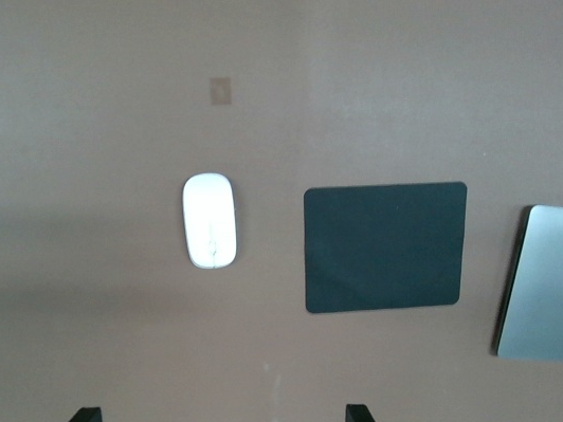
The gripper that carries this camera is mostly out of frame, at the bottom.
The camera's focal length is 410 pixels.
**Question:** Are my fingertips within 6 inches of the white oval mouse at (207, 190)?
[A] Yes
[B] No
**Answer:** [B] No

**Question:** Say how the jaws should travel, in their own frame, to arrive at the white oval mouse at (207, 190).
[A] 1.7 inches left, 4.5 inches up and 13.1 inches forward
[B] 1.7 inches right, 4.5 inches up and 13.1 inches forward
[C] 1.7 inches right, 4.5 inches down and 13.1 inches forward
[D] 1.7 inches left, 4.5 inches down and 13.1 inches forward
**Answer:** [A] 1.7 inches left, 4.5 inches up and 13.1 inches forward

